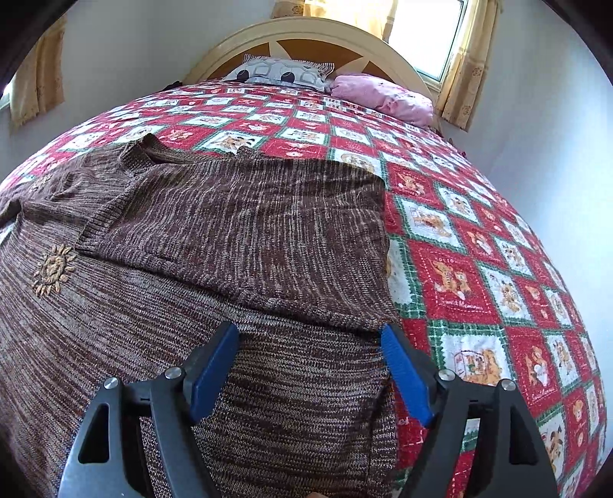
point (x=375, y=372) / the grey patterned pillow near (x=283, y=72) distance: 140.4 cm
pink pillow pixel: (x=383, y=97)
direct distance point (x=441, y=157)–the red patchwork quilt near (x=479, y=276): 53.3 cm
brown knit sweater visible: Yes
larger camera distance point (x=150, y=298) or point (x=327, y=157): Point (x=327, y=157)
point (x=461, y=310) depth from viewpoint: 15.8 cm
